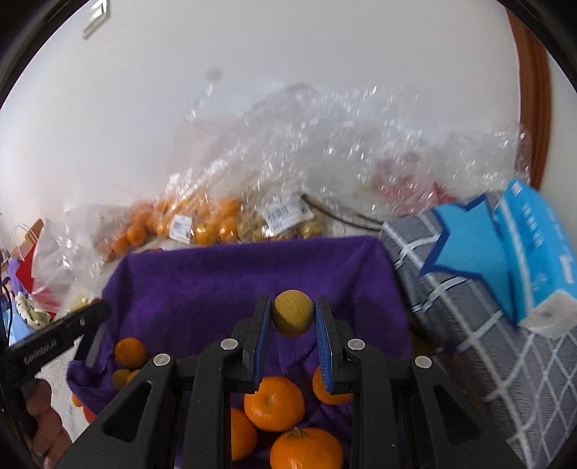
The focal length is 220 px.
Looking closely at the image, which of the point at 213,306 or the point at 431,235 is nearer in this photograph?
the point at 431,235

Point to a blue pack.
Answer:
(533, 252)

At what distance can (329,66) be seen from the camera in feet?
0.765

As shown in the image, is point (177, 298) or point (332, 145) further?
point (332, 145)

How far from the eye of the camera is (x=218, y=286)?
8.95 inches

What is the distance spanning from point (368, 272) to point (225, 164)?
250mm

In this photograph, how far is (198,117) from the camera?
0.949ft

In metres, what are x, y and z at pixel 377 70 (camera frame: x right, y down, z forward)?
(0.122, -0.251, 0.227)

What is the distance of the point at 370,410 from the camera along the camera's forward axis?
0.153 ft

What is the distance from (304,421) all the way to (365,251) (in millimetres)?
146

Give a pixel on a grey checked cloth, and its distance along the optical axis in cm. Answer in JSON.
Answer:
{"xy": [468, 318], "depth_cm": 10.6}

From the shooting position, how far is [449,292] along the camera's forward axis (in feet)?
0.398

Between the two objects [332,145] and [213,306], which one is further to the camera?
[332,145]

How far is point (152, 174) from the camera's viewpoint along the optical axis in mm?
354

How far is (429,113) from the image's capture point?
0.252 metres

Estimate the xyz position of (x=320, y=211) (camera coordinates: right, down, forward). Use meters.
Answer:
(0.032, -0.039, 0.248)

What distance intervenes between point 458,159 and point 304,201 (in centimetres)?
25.3

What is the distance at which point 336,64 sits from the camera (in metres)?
0.230

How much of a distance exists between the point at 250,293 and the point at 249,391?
14.7 cm

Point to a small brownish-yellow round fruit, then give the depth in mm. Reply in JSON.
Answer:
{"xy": [292, 312], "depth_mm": 101}
